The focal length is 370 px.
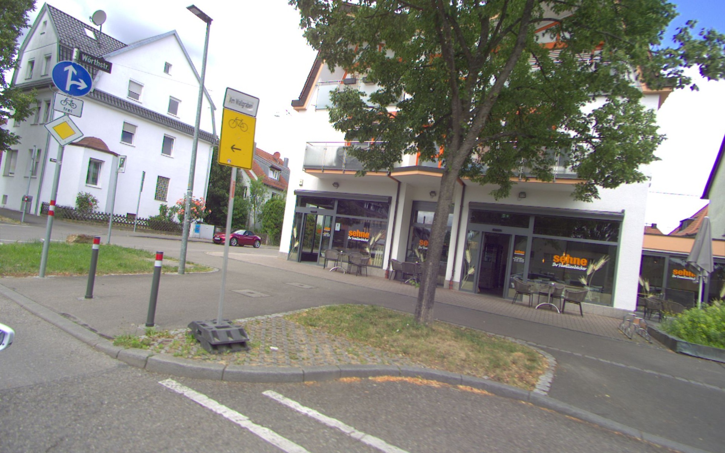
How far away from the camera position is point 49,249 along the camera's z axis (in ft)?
31.7

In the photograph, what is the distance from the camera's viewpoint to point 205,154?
30.9 m

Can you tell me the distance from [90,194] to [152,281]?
2040 centimetres

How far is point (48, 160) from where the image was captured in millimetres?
22158

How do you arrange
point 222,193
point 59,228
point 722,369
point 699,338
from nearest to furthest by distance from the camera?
point 722,369
point 699,338
point 59,228
point 222,193

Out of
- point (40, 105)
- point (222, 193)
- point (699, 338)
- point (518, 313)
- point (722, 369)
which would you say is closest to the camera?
point (722, 369)

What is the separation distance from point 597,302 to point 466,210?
16.0 ft

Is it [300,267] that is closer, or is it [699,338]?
[699,338]

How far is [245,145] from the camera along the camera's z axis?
439 centimetres

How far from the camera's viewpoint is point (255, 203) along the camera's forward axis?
35995mm

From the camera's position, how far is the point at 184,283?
782cm

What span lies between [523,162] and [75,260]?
33.5ft

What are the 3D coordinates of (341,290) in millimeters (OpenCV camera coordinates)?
(-589, 1333, 9547)

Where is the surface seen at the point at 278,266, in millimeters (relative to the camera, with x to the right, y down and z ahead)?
(-3085, 1043, 13426)

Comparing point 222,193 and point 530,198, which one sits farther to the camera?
point 222,193

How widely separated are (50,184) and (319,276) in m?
20.6

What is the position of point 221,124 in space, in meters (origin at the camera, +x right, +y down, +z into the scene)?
(-1.61, -1.22, 4.20)

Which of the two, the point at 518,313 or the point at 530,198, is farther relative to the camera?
the point at 530,198

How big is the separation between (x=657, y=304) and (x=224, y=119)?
15.1 m

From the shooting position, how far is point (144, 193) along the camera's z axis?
1065 inches

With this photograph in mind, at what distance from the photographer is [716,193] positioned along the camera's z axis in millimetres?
20706

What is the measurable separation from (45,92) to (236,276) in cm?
2319

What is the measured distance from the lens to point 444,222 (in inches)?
241
